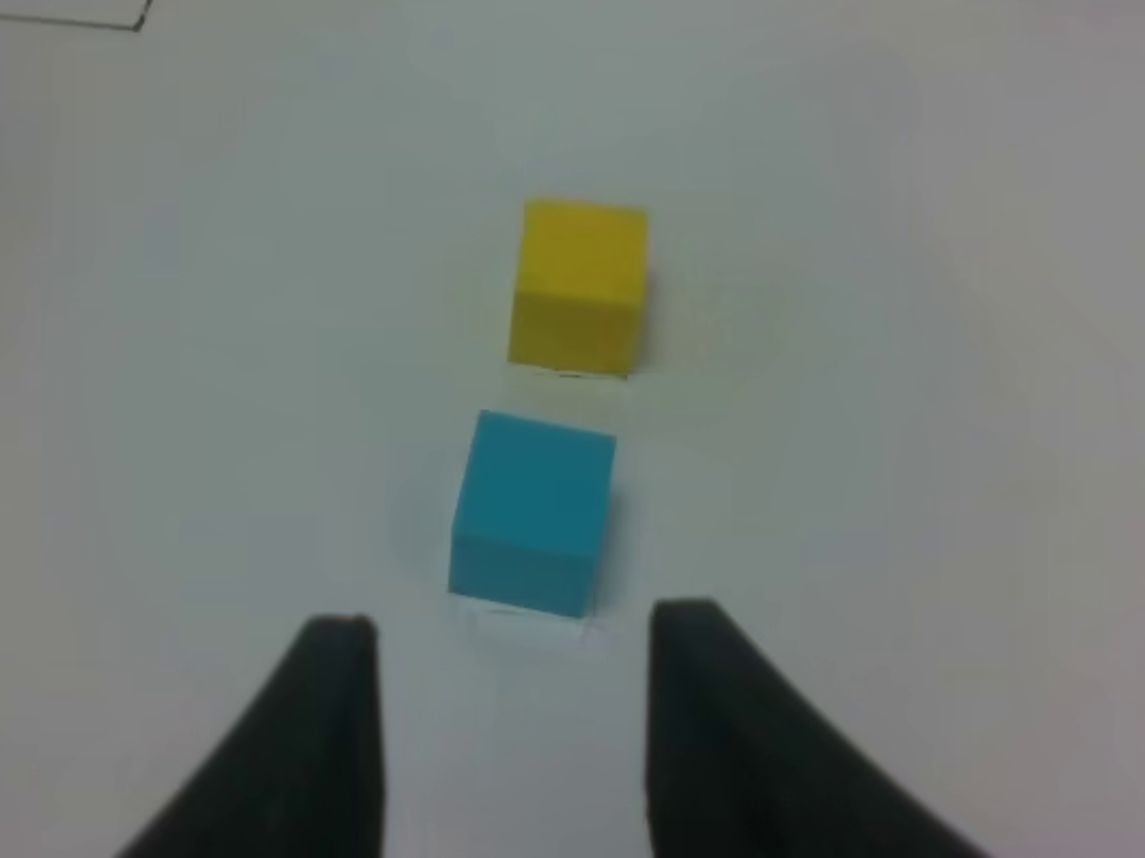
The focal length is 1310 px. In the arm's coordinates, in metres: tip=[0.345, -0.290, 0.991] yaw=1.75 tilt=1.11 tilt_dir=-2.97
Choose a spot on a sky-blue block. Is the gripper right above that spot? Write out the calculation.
Sky-blue block: at (531, 507)
Where the gripper would land: below the image
Error right in the image ≈ 0.028 m
Error up in the image ≈ 0.148 m
Image right, in the arm's axes = (cos(yaw), sin(yaw)) = (cos(1.75), sin(1.75)) = (-0.178, 0.984)
Image up, in the arm's axes = (-sin(yaw), cos(yaw)) = (-0.984, -0.178)
Move = error right × image right + error up × image up = 0.028 × (-0.178, 0.984) + 0.148 × (-0.984, -0.178) = (-0.151, 0.001) m
New position = tip + move = (0.345, -0.290) + (-0.151, 0.001) = (0.194, -0.289) m
Length of the move = √((-0.151)² + 0.001²) = 0.151 m
Lined up (within 0.02 m)? 0.151 ≥ 0.02, so no
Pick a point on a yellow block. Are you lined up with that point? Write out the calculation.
Yellow block: at (581, 283)
Where the gripper would land: below the image
Error right in the image ≈ 0.047 m
Error up in the image ≈ 0.227 m
Image right, in the arm's axes = (cos(yaw), sin(yaw)) = (cos(1.75), sin(1.75)) = (-0.178, 0.984)
Image up, in the arm's axes = (-sin(yaw), cos(yaw)) = (-0.984, -0.178)
Move = error right × image right + error up × image up = 0.047 × (-0.178, 0.984) + 0.227 × (-0.984, -0.178) = (-0.232, 0.006) m
New position = tip + move = (0.345, -0.290) + (-0.232, 0.006) = (0.113, -0.284) m
Length of the move = √((-0.232)² + 0.006²) = 0.232 m
Lined up (within 0.02 m)? 0.232 ≥ 0.02, so no
